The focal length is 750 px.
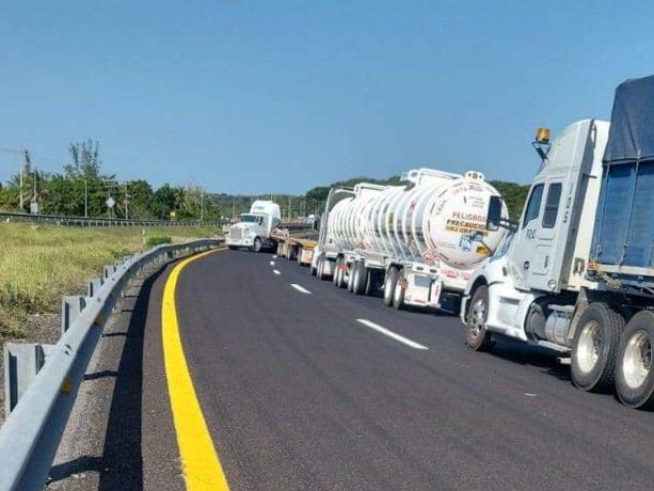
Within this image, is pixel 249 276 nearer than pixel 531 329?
No

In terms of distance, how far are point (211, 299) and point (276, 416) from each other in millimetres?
10191

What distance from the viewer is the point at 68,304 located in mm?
8128

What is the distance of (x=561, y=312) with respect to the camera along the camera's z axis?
9.97m

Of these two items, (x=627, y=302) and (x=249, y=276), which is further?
(x=249, y=276)

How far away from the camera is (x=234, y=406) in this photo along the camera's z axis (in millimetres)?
6706

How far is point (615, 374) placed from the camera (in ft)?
27.5

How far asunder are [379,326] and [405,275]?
3.98 metres

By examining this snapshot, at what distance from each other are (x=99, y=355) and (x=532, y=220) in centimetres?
635

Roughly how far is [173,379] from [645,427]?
4602 mm

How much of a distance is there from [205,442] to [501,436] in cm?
246

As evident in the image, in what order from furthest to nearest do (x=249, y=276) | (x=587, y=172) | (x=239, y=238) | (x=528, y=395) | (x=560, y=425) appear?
1. (x=239, y=238)
2. (x=249, y=276)
3. (x=587, y=172)
4. (x=528, y=395)
5. (x=560, y=425)

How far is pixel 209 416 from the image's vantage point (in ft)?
20.6

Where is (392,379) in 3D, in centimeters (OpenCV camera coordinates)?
(72, 149, 844)

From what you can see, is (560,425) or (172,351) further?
(172,351)

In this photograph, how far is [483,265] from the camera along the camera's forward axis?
12.4 metres

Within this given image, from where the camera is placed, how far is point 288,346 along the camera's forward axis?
10.4 m

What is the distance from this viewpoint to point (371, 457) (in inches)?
212

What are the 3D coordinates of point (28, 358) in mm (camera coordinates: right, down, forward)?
(-2075, 782, 5186)

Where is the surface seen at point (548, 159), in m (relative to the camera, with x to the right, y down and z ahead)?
(3.20, -1.24, 10.97)

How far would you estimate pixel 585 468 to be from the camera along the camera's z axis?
18.2ft

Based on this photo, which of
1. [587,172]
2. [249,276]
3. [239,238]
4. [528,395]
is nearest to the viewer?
[528,395]

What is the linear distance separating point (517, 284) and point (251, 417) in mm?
5951
